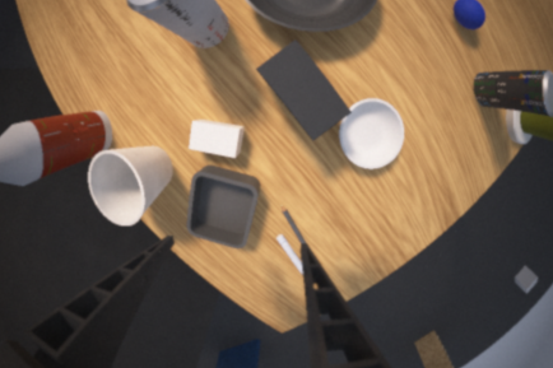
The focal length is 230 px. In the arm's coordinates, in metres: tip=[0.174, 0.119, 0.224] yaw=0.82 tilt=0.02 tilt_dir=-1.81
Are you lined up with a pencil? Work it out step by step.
Pencil: at (292, 224)
Going straight down, the gripper lands at: (260, 174)
Gap right in the picture ≈ 0.042 m
Gap up in the picture ≈ -0.065 m
Picture right, in the arm's axes = (cos(yaw), sin(yaw)) = (cos(0.82), sin(0.82)) = (0.682, 0.731)
Picture up, in the arm's axes = (-sin(yaw), cos(yaw)) = (-0.731, 0.682)
Move = gap right * picture right + gap up * picture up = 0.042 * (0.682, 0.731) + (-0.065) * (-0.731, 0.682) = (0.076, -0.014) m
New position = tip + move = (0.174, 0.119) + (0.076, -0.014) = (0.250, 0.105) m
Length of the move = sqrt(0.076^2 + (-0.014)^2) = 0.077 m
Lined up (within 0.02 m)? 0.077 >= 0.02, so no
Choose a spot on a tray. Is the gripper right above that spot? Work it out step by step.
Tray: at (222, 205)
Going straight down, the gripper lands at: (260, 174)
Gap right in the picture ≈ -0.050 m
Gap up in the picture ≈ -0.043 m
Picture right, in the arm's axes = (cos(yaw), sin(yaw)) = (cos(0.82), sin(0.82)) = (0.682, 0.731)
Picture up, in the arm's axes = (-sin(yaw), cos(yaw)) = (-0.731, 0.682)
Move = gap right * picture right + gap up * picture up = -0.050 * (0.682, 0.731) + (-0.043) * (-0.731, 0.682) = (-0.003, -0.066) m
New position = tip + move = (0.174, 0.119) + (-0.003, -0.066) = (0.171, 0.053) m
Length of the move = sqrt((-0.003)^2 + (-0.066)^2) = 0.066 m
Lined up (within 0.02 m)? 0.066 >= 0.02, so no
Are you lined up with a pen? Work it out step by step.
Pen: at (289, 252)
Going straight down, the gripper lands at: (260, 174)
Gap right in the picture ≈ 0.040 m
Gap up in the picture ≈ -0.109 m
Picture right, in the arm's axes = (cos(yaw), sin(yaw)) = (cos(0.82), sin(0.82)) = (0.682, 0.731)
Picture up, in the arm's axes = (-sin(yaw), cos(yaw)) = (-0.731, 0.682)
Move = gap right * picture right + gap up * picture up = 0.040 * (0.682, 0.731) + (-0.109) * (-0.731, 0.682) = (0.107, -0.045) m
New position = tip + move = (0.174, 0.119) + (0.107, -0.045) = (0.281, 0.074) m
Length of the move = sqrt(0.107^2 + (-0.045)^2) = 0.116 m
Lined up (within 0.02 m)? 0.116 >= 0.02, so no
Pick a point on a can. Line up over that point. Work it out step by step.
Can: at (177, 0)
Going straight down, the gripper lands at: (260, 174)
Gap right in the picture ≈ -0.047 m
Gap up in the picture ≈ 0.162 m
Picture right, in the arm's axes = (cos(yaw), sin(yaw)) = (cos(0.82), sin(0.82)) = (0.682, 0.731)
Picture up, in the arm's axes = (-sin(yaw), cos(yaw)) = (-0.731, 0.682)
Move = gap right * picture right + gap up * picture up = -0.047 * (0.682, 0.731) + 0.162 * (-0.731, 0.682) = (-0.150, 0.076) m
New position = tip + move = (0.174, 0.119) + (-0.150, 0.076) = (0.024, 0.195) m
Length of the move = sqrt((-0.150)^2 + 0.076^2) = 0.168 m
Already lined up (within 0.02 m)? 0.168 >= 0.02, so no
